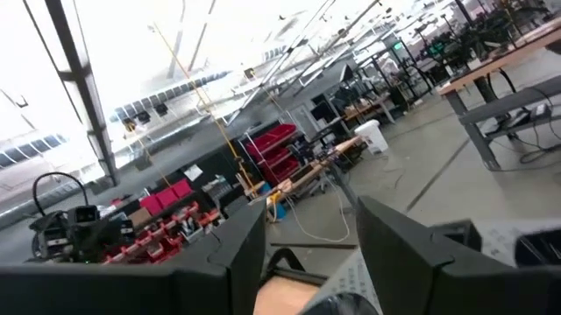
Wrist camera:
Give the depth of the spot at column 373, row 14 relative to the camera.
539.3cm.
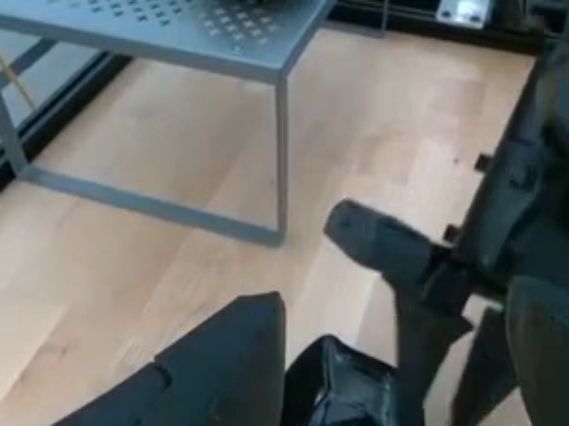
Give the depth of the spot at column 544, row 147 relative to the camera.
27.4cm.
